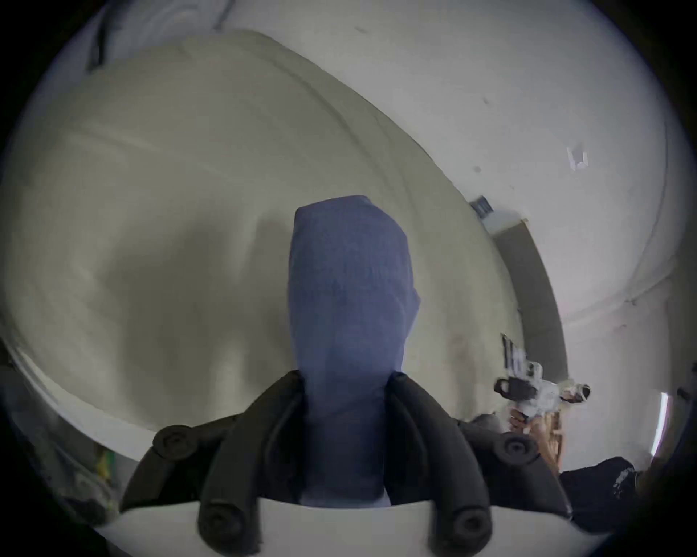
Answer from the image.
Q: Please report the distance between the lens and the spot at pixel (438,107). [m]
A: 0.722 metres.
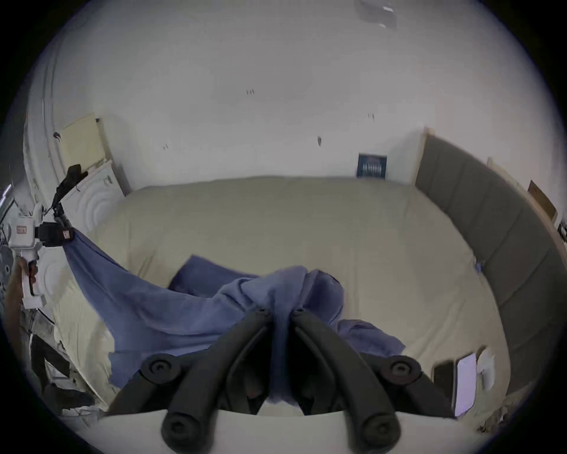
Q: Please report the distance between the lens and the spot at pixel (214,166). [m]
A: 0.938 metres.
